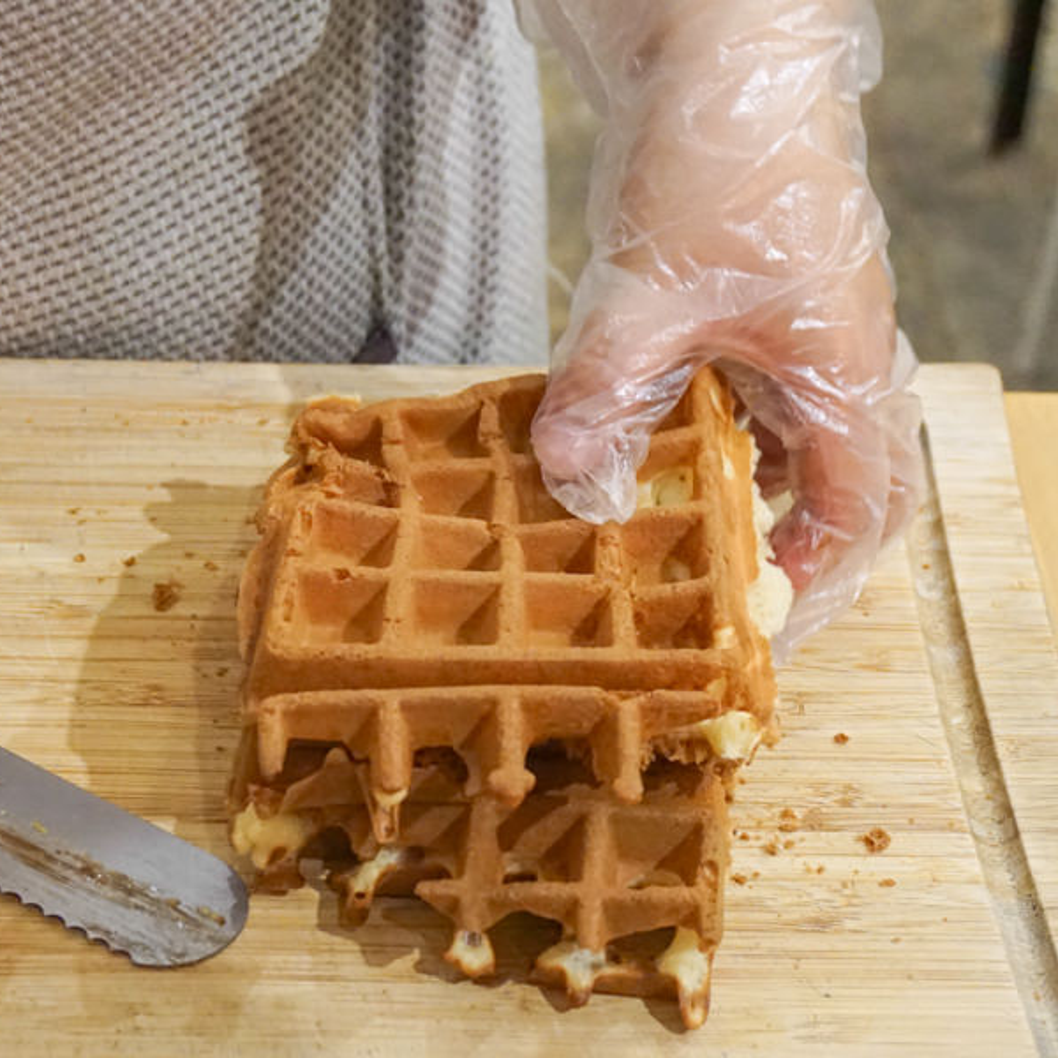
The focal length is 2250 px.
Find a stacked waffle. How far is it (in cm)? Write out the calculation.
Pixel: (510, 679)
Opposite edges: (351, 404), (700, 1018)
Apparent size = sqrt((700 - 351)^2 + (1018 - 404)^2) = 706 px
Real size ≈ 17.0 cm
Depth = focal length * real size / apparent size = 2250 * 17.0 / 706 = 54.2 cm
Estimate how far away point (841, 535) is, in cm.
60.6
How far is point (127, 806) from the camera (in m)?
0.569
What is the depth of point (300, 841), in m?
0.546
